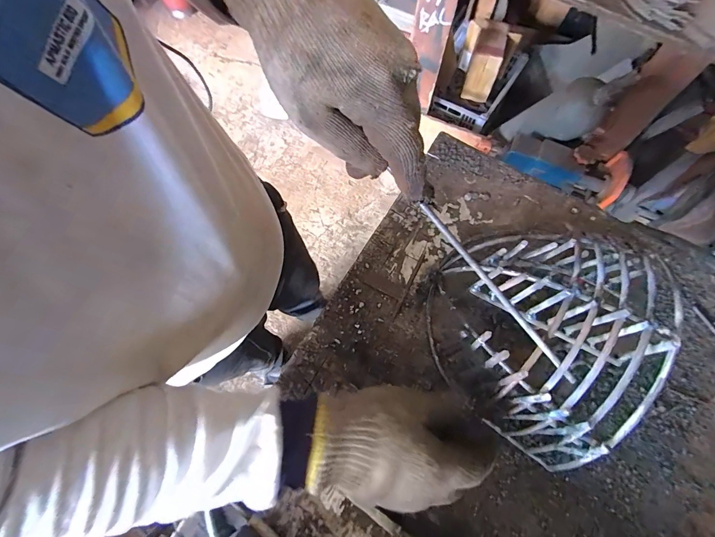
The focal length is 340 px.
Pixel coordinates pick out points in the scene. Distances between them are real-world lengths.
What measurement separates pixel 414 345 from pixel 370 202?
3.811 ft

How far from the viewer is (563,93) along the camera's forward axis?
1.041 meters

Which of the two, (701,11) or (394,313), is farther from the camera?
(701,11)

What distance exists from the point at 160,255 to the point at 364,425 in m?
0.189

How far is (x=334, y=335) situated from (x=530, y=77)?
172.8cm

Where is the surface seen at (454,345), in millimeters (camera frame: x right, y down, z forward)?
(104, 82, 366)

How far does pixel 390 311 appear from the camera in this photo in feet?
1.245

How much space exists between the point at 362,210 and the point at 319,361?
1.152 metres

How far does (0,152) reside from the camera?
14.0 cm

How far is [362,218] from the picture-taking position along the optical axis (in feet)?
4.728

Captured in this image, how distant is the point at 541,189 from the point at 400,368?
0.290 metres

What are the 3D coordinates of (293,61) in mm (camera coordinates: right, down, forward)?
(-35, -113, 187)

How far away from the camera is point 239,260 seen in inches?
11.62

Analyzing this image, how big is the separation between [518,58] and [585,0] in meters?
0.697

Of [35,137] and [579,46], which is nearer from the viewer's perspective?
[35,137]

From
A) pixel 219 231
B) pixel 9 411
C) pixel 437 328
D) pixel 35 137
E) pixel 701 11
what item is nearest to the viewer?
pixel 35 137

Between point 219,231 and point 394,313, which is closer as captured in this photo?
point 219,231

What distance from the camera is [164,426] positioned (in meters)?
0.236

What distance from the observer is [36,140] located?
0.151 m

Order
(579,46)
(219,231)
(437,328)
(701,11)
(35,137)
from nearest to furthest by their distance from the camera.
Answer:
(35,137), (219,231), (437,328), (701,11), (579,46)

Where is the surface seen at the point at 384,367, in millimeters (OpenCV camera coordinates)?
(29, 105, 361)

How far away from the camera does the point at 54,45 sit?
15.1cm

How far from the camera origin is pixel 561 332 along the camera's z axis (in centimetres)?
32.3
